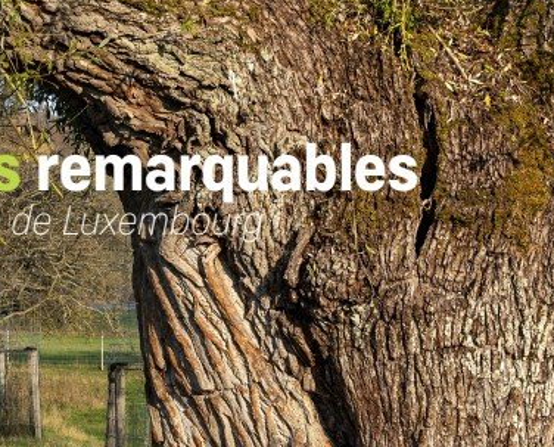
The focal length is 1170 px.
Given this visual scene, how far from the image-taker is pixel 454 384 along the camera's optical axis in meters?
7.41

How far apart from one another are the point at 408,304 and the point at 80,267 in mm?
20350

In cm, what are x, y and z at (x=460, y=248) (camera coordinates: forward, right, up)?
(745, 113, -16)

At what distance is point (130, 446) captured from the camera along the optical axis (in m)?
15.3

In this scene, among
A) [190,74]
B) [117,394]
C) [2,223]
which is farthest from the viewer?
[2,223]

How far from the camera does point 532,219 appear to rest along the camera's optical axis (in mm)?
7492

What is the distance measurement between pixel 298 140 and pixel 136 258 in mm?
1511

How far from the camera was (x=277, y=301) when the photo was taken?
7.66m

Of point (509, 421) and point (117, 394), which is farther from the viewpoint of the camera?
point (117, 394)

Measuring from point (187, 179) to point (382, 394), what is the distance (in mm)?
1841

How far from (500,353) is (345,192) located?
4.54 feet

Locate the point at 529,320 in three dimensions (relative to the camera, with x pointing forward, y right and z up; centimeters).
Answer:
(747, 156, -61)

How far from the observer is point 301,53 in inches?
293

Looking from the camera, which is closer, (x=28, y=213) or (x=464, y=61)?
(x=464, y=61)

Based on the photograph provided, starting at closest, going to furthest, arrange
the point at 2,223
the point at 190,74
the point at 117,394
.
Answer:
1. the point at 190,74
2. the point at 117,394
3. the point at 2,223

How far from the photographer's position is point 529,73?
778 centimetres

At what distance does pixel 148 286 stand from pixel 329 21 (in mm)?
2140

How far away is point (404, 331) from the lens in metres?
7.43

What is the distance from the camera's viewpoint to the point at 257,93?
7.30 metres

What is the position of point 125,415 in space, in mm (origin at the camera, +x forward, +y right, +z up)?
(15489, -2014, -2563)

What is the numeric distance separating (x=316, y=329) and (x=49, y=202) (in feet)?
61.8

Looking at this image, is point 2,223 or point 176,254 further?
point 2,223

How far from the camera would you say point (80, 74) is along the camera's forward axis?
7.02 meters
